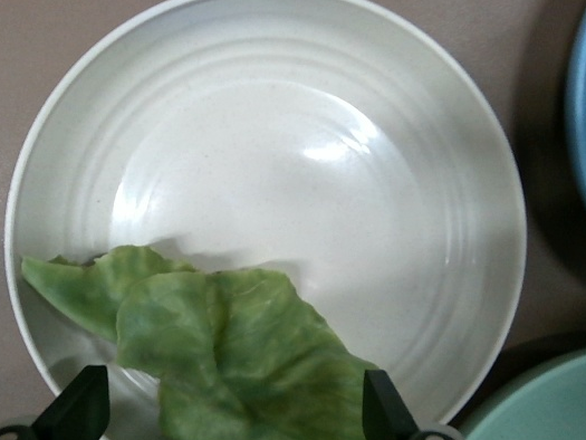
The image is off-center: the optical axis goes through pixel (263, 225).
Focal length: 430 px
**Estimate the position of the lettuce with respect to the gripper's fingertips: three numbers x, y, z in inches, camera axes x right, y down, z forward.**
0.1, -0.4, -0.2

